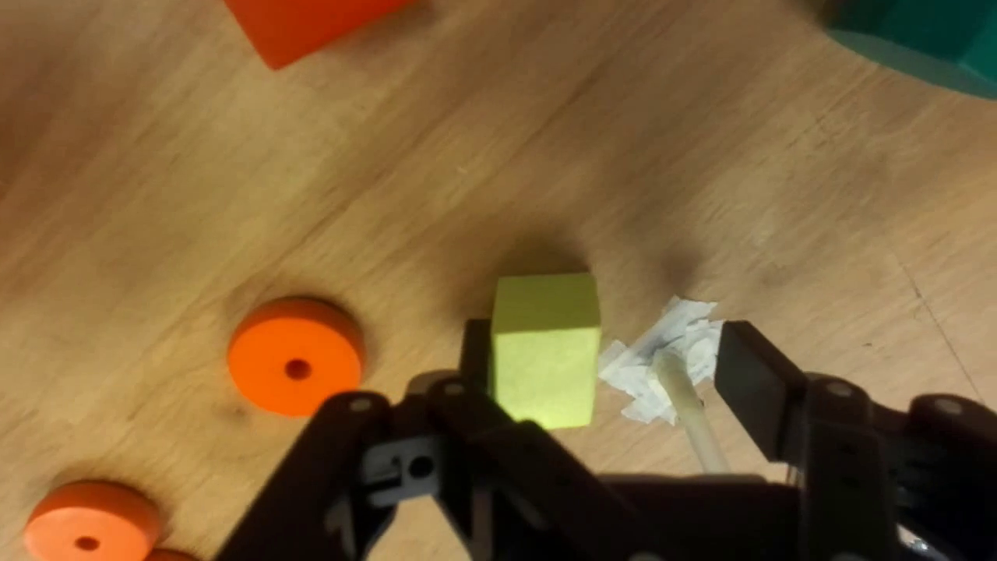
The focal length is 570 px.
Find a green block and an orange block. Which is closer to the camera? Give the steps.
Green block: pixel (545, 316), depth: about 14.9 cm
Orange block: pixel (289, 26), depth: about 10.1 cm
Compare the depths: 10.1 < 14.9
Closer: orange block
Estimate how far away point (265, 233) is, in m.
0.15
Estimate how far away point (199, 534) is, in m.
0.21
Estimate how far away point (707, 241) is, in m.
0.17
